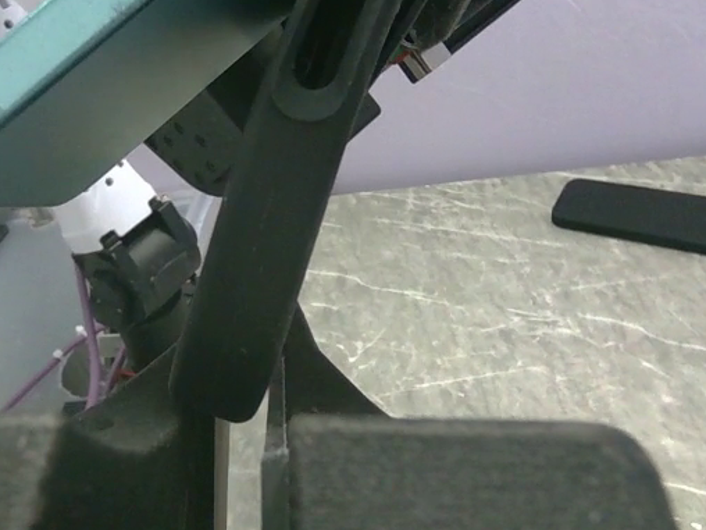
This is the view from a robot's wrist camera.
How far is point (334, 205) located from point (427, 135), in cm? Just the number.
=> 13.6
Judging from the image, how far is point (502, 296) from point (685, 70), in cm? Just the number.
=> 33.9
Estimate the camera's range to point (502, 296). Give it in cm. Just the number.
=> 54.7
